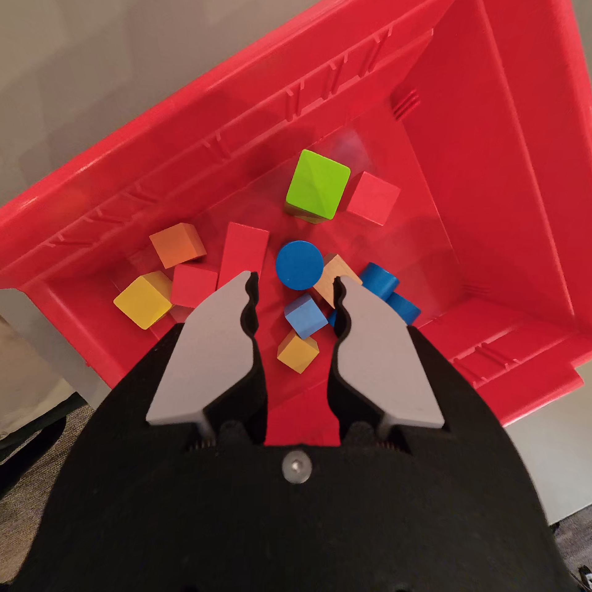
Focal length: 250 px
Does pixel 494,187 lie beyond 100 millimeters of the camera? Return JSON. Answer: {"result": true}
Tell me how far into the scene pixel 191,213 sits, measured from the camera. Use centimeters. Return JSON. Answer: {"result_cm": 18.3}
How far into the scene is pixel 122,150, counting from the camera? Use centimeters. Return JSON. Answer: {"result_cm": 9.8}
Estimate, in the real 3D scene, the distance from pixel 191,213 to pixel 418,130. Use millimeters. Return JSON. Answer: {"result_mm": 177}
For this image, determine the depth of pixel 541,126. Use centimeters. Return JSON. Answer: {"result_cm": 11.8}
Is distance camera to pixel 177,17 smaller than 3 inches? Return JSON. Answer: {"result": false}
